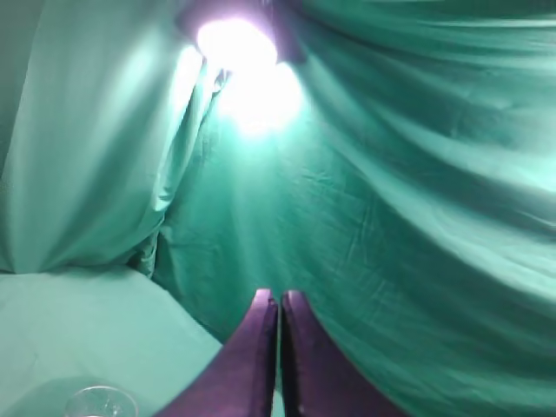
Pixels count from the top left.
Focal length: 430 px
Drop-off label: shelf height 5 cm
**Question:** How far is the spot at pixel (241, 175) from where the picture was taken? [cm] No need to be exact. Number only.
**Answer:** 98

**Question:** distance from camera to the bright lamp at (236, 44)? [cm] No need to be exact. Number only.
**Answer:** 91

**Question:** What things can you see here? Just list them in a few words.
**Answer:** Green cloth, bright light, dark gripper fingers, round clear object

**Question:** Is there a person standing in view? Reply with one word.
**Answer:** No

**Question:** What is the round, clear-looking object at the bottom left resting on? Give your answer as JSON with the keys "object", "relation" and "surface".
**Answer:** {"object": "round clear object", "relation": "on", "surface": "pale green surface"}

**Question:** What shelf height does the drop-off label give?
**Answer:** 5 cm

